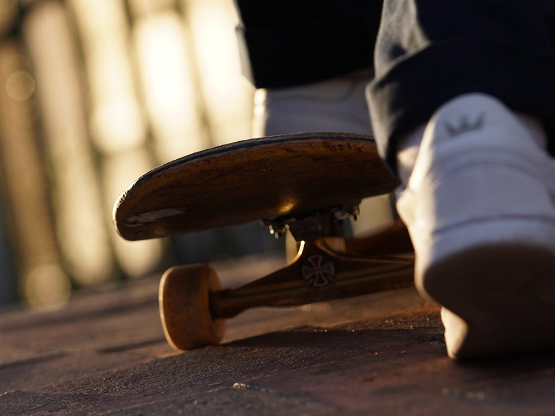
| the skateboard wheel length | 6 centimetres |
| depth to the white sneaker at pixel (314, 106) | 90 centimetres |
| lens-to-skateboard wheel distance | 89 centimetres |
